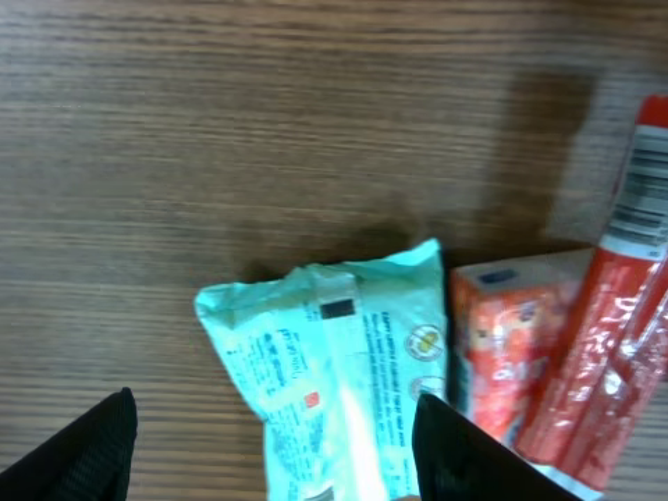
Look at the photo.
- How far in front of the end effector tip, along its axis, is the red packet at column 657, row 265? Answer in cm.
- 2.8 centimeters more.
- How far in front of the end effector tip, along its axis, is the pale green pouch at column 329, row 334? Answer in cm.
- 4.6 centimeters more.
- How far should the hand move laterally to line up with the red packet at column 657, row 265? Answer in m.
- 0.095 meters right or so.
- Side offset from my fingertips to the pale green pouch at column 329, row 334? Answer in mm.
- 17 millimeters right or so.
